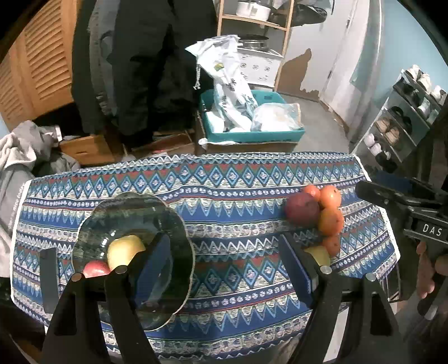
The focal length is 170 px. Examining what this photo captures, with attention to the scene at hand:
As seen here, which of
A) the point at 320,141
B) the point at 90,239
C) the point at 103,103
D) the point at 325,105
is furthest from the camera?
the point at 325,105

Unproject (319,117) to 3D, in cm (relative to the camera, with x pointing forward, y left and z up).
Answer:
(134.6, -92.1, 68.6)

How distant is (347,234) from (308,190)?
166mm

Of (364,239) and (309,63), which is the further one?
(309,63)

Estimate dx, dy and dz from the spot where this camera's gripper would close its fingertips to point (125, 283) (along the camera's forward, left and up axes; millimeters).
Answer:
(-68, 45, -10)

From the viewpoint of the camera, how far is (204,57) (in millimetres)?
367

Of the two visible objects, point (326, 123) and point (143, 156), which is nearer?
point (143, 156)

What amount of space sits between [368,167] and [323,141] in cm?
42.4

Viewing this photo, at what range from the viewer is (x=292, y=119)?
528mm

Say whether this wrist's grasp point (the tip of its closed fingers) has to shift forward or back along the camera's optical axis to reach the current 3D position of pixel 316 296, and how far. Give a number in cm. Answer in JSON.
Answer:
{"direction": "back", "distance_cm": 7.5}

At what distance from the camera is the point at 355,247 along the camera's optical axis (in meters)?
0.314

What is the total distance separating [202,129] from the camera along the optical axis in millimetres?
528

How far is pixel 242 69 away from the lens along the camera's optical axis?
0.581m

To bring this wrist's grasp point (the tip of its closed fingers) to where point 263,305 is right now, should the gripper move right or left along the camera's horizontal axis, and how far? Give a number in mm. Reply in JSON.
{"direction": "right", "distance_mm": 69}

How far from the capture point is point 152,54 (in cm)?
33.4

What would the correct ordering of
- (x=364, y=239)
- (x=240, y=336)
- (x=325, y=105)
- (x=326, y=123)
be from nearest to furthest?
(x=240, y=336) → (x=364, y=239) → (x=326, y=123) → (x=325, y=105)

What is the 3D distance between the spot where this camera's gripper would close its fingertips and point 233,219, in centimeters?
19.5

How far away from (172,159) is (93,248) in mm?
256

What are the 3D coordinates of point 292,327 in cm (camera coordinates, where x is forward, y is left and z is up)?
(20.4, -11.9, -23.7)

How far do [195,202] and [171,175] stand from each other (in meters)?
0.090

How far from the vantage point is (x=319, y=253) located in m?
0.257

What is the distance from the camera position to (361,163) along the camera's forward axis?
100.9cm

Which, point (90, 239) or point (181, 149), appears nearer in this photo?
point (90, 239)

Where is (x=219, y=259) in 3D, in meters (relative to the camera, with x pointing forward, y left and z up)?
(0.271, 0.005, -0.118)

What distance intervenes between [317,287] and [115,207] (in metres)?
0.322

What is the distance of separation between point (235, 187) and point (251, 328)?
0.276 metres

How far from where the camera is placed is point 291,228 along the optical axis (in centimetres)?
33.5
